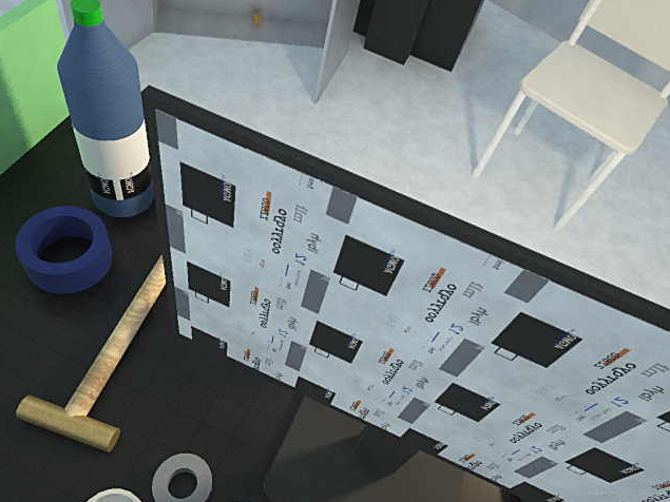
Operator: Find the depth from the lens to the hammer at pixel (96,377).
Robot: approx. 644 millimetres
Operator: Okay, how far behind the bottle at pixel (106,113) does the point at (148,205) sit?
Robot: approx. 174 millimetres
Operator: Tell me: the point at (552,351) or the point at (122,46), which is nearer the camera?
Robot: the point at (552,351)
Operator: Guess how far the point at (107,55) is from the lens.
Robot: approx. 608 millimetres
